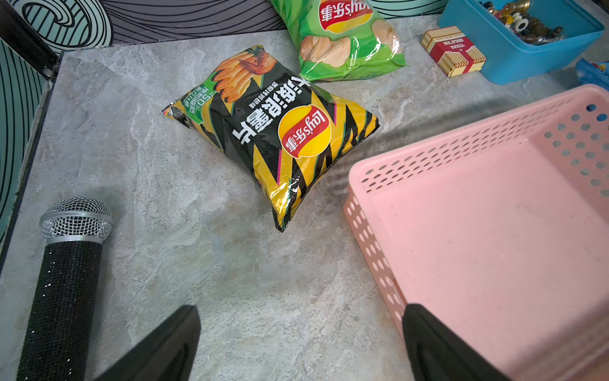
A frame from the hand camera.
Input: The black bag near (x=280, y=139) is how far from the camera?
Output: Estimated at 22cm.
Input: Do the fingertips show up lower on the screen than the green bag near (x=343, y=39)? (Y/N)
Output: Y.
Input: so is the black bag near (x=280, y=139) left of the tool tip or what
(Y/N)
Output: Y
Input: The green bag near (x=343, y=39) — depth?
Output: About 29cm.
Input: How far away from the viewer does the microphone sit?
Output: Estimated at 18cm.
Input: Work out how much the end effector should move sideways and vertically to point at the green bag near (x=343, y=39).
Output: It needs 6cm right and 13cm up.
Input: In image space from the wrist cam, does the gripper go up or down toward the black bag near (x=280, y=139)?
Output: Up, as the camera sees it.
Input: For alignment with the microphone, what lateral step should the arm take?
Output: 20cm left to line up with the microphone.
